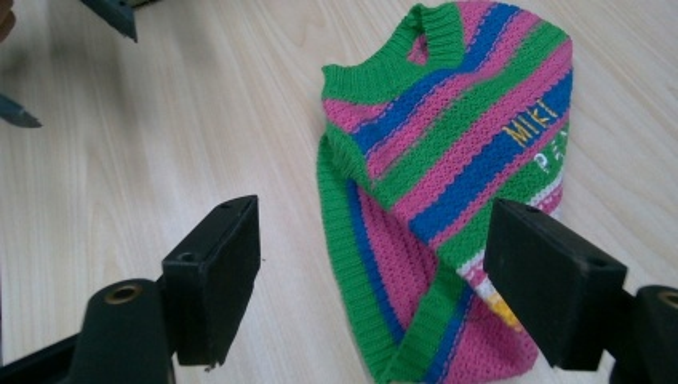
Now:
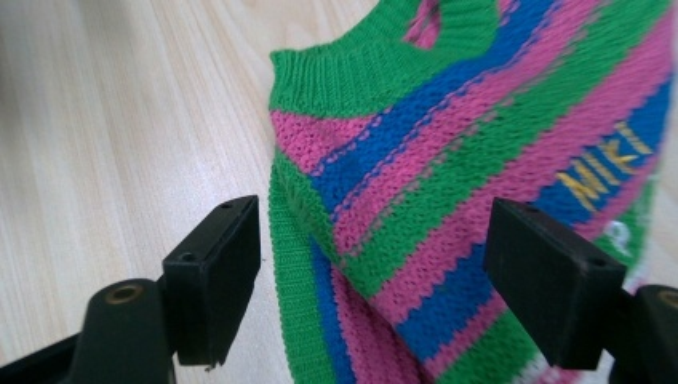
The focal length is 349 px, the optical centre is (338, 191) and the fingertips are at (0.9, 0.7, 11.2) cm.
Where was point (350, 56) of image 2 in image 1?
[373, 67]
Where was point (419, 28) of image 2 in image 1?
[414, 56]
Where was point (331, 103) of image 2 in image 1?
[361, 95]
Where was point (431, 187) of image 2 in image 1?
[427, 143]
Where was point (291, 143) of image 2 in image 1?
[338, 116]
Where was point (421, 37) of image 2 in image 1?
[416, 61]
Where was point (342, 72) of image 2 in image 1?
[368, 77]
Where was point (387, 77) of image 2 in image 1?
[396, 78]
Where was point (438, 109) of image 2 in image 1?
[428, 95]
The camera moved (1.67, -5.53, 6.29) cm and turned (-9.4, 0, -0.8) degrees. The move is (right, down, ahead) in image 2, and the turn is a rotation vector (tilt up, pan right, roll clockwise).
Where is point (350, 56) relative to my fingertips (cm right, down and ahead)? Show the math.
In image 1: (373, 67)
Lens distortion: small
With the camera's turn undone = (373, 67) rotated by (9.4, 0, 0.8) degrees = (378, -2)
Shift in y = -2 - 56 = -58 px
Pixels from centre = -2 - 191 = -193 px
Depth = (focal length × move down - pixels from centre × move ahead) / shift = (349 × (-5.53) - (-193) × 6.29) / (-58) = (-1929.97 - (-1213.97)) / (-58) = -716 / (-58) = 12.3 cm
Right of the camera = (x - centre x) × depth / focal length = (350 - 338) × 12.3 / 349 = 0.4 cm
Down from the camera = (y - centre y) × depth / focal length = (56 - 191) × 12.3 / 349 = -4.8 cm
Offset = (right, down, depth) - fingertips = (0.4, -4.8, 12.3) - (0.9, 0.7, 11.2) = (-0.5, -5.5, 1.1) cm
Is that point where the fingertips would close? no
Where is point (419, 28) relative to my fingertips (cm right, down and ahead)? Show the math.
In image 1: (414, 56)
Lens distortion: small
With the camera's turn undone = (414, 56) rotated by (9.4, 0, 0.8) degrees = (423, -14)
Shift in y = -14 - 28 = -42 px
Pixels from centre = -14 - 191 = -205 px
Depth = (focal length × move down - pixels from centre × move ahead) / shift = (349 × (-5.53) - (-205) × 6.29) / (-42) = (-1929.97 - (-1289.45)) / (-42) = -640.52 / (-42) = 15.3 cm
Right of the camera = (x - centre x) × depth / focal length = (419 - 338) × 15.3 / 349 = 3.6 cm
Down from the camera = (y - centre y) × depth / focal length = (28 - 191) × 15.3 / 349 = -7.1 cm
Offset = (right, down, depth) - fingertips = (3.6, -7.1, 15.3) - (0.9, 0.7, 11.2) = (2.7, -7.8, 4.1) cm
Is that point where the fingertips would close? no
